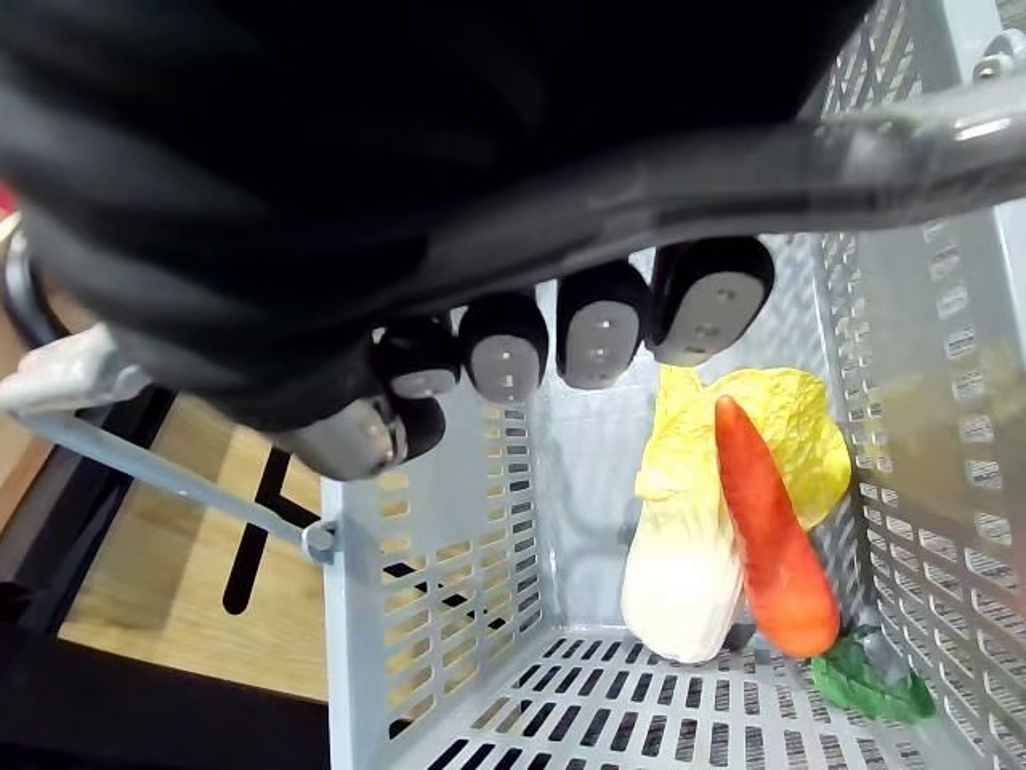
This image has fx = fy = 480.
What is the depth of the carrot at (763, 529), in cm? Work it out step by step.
Physical span: about 12.6 cm
Edges: (715, 408), (813, 655)
Span in pixels = sqrt((813 - 715)^2 + (655 - 408)^2) = 266 px
Distance from the camera = focal length * physical span / span in pixels = 480 * 12.6 / 266 = 22.7 cm
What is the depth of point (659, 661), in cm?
28.0
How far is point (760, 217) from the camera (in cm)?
6.0
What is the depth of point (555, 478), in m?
0.36
